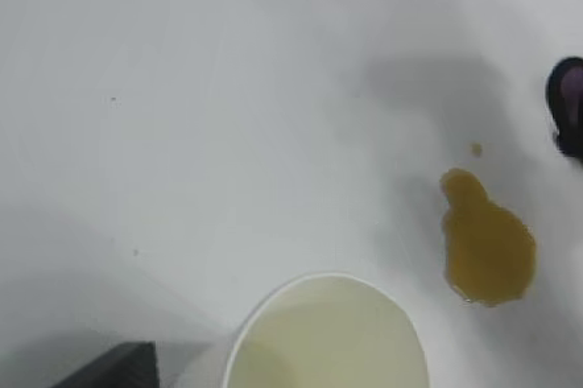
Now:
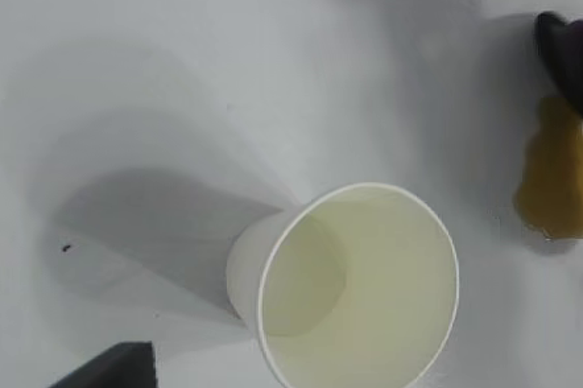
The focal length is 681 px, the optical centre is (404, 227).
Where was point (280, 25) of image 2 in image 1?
[171, 159]
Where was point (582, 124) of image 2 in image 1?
[486, 190]
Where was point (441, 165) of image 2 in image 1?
[366, 260]
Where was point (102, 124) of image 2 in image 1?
out of view
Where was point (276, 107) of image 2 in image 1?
[185, 239]
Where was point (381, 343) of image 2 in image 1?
out of view
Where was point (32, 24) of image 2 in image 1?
out of view
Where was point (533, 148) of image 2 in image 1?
[448, 223]
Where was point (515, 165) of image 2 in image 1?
[436, 244]
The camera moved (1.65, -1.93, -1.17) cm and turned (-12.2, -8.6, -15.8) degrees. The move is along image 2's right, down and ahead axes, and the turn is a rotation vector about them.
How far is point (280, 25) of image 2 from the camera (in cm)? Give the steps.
In image 1: (171, 159)
Lens distortion: small
Without the rotation = (171, 159) rotated by (12.2, 8.6, 15.8) degrees = (318, -35)
Disparity in y = -35 - 25 = -60 px
Pixels from centre = -35 - 227 = -262 px
Depth = (focal length * move down - pixels from centre * move ahead) / disparity = (681 * (-1.93) - (-262) * (-1.17)) / (-60) = (-1314.33 - 306.54) / (-60) = -1620.87 / (-60) = 27.0 cm
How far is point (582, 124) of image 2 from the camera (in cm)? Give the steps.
In image 1: (486, 190)
Lens distortion: small
Without the rotation = (486, 190) rotated by (12.2, 8.6, 15.8) degrees = (624, 79)
Disparity in y = 79 - 124 = -45 px
Pixels from centre = 79 - 227 = -148 px
Depth = (focal length * move down - pixels from centre * move ahead) / disparity = (681 * (-1.93) - (-148) * (-1.17)) / (-45) = (-1314.33 - 173.16) / (-45) = -1487.49 / (-45) = 33.1 cm
